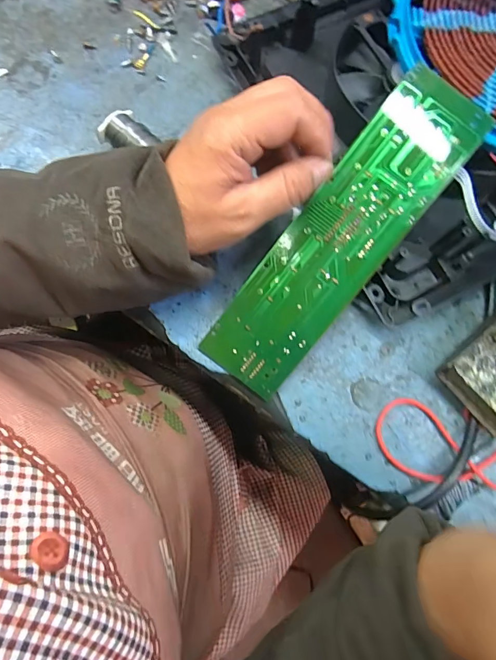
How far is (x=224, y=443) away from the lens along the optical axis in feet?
1.521

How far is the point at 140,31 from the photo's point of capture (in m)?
0.399

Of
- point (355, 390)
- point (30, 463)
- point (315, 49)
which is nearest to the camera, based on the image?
point (30, 463)

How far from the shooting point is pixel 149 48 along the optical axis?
1.295 ft

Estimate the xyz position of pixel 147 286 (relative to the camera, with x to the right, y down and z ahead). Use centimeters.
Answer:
(-6.8, -2.9, 27.9)

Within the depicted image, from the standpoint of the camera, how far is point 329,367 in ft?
1.105

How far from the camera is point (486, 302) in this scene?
35.4cm

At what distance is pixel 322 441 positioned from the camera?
1.060 feet

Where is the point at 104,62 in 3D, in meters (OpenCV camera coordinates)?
(-0.136, -0.255, 0.388)

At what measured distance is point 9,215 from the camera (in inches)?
10.14

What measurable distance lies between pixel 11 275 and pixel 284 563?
0.492 meters

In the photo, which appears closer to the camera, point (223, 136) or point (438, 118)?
point (223, 136)

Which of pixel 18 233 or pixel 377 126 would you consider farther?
pixel 377 126

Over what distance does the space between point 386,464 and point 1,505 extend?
0.257 m

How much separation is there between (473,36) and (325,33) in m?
0.137

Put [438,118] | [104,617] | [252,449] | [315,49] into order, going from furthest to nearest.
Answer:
[252,449], [315,49], [438,118], [104,617]

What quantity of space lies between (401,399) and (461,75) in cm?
25.9

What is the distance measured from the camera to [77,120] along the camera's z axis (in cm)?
37.6

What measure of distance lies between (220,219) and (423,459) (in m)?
0.237

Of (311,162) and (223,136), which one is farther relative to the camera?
(311,162)

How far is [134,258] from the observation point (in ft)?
0.844

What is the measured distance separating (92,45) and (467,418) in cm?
47.5

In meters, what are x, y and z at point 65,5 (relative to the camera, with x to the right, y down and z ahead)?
(-0.182, -0.323, 0.404)
